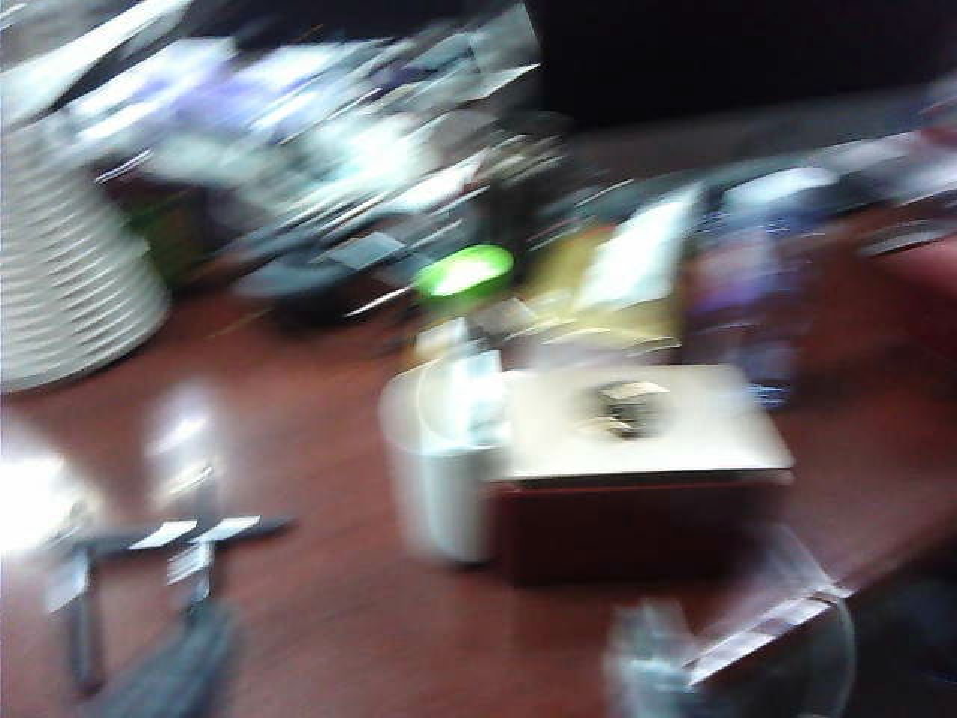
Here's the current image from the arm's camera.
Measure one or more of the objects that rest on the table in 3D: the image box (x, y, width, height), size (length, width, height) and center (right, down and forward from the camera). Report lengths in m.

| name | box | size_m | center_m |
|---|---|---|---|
| white cup | [380, 360, 125, 202] | [0.196, 0.046, 0.100] | [-0.045, 0.038, 0.449] |

